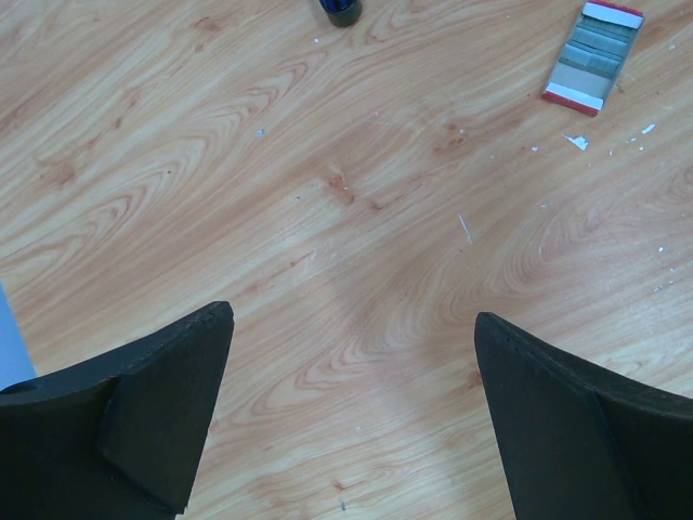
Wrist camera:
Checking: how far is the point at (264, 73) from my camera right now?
13.2 inches
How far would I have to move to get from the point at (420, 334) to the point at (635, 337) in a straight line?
5.4 inches
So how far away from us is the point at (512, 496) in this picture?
4.4 inches
